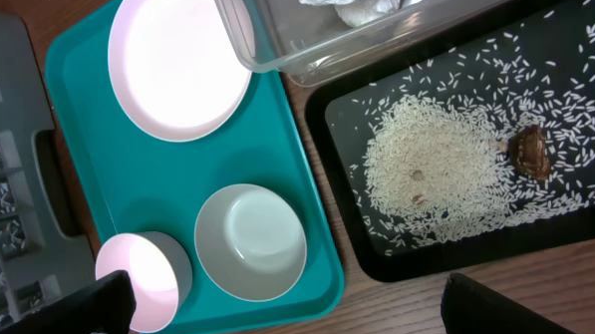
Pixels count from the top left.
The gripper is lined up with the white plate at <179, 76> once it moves 123 mm left and 17 mm up.
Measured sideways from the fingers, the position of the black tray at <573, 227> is 236 mm right.
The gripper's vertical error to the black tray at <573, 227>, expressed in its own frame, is 81 mm down.
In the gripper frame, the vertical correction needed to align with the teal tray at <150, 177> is 104 mm down.
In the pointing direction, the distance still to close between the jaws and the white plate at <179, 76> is 306 mm.
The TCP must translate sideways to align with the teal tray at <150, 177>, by 171 mm left.
